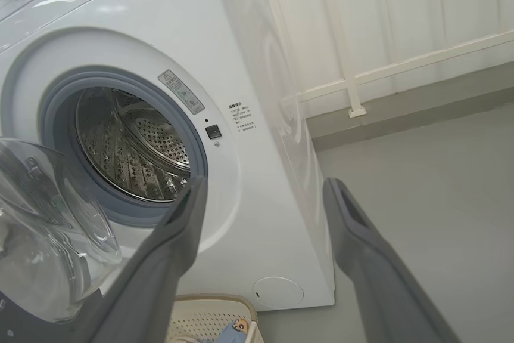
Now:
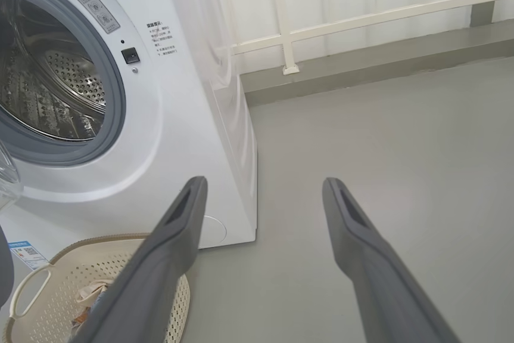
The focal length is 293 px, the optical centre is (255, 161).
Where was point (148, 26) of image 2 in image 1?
[230, 107]
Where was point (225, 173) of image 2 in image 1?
[302, 236]
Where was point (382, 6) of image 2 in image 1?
[453, 39]
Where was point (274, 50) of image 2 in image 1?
[339, 94]
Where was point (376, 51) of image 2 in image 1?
[450, 85]
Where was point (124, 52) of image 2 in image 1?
[208, 129]
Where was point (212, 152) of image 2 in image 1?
[288, 216]
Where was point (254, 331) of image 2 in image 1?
out of view
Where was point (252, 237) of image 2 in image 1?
[331, 300]
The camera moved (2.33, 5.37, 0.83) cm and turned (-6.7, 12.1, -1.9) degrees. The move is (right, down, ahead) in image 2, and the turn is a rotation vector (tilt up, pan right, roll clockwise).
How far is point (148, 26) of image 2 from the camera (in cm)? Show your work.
In image 1: (230, 107)
Lens distortion: small
Without the rotation = (230, 107) rotated by (6.7, -12.1, 1.9) degrees = (166, 65)
Disparity in y = 65 − 26 = 39 px
Pixels from centre = 65 − 161 = -96 px
Depth = (focal length × move down − pixels from centre × move ahead) / disparity = (293 × 5.37 − (-96) × 0.83) / 39 = (1573.41 − (-79.68)) / 39 = 1653.09 / 39 = 42.4 cm
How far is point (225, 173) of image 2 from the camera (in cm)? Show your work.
In image 1: (302, 236)
Lens distortion: small
Without the rotation = (302, 236) rotated by (6.7, -12.1, 1.9) degrees = (237, 200)
Disparity in y = 200 − 173 = 27 px
Pixels from centre = 200 − 161 = 39 px
Depth = (focal length × move down − pixels from centre × move ahead) / disparity = (293 × 5.37 − 39 × 0.83) / 27 = (1573.41 − 32.37) / 27 = 1541.04 / 27 = 57.1 cm
